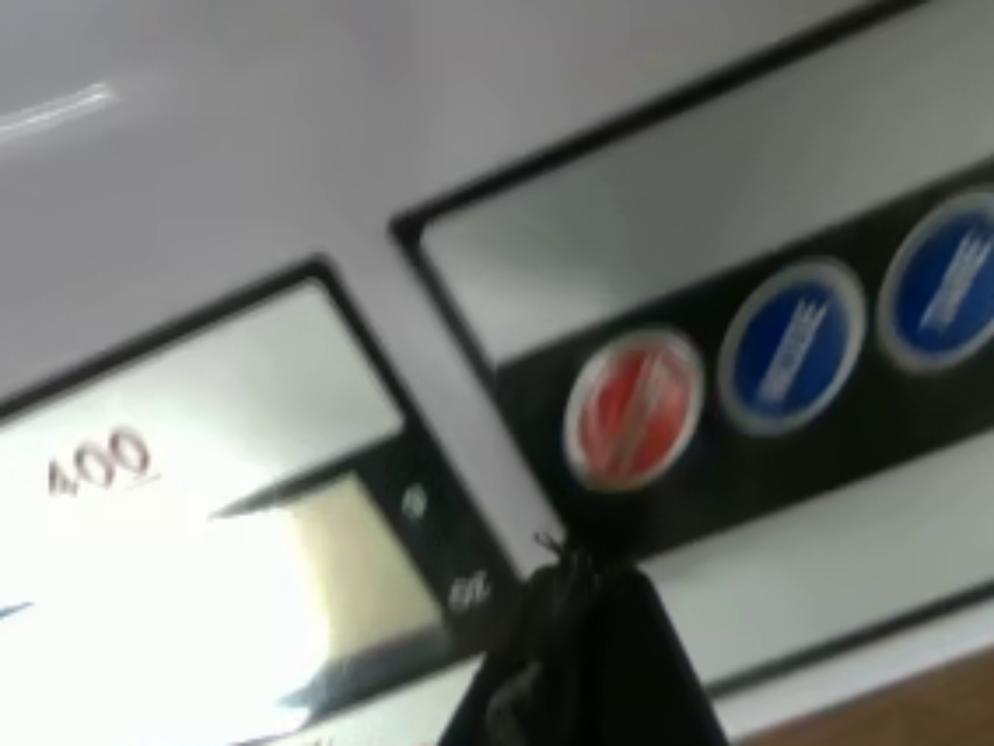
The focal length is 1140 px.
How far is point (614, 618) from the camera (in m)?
0.08
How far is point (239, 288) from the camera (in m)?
0.09
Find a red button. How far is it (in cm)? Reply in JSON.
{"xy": [635, 397], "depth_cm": 9.6}
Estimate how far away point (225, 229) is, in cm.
9.0
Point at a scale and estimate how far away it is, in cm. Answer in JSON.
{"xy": [365, 85], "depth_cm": 8.7}
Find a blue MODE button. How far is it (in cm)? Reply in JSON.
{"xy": [953, 281], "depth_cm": 9.2}
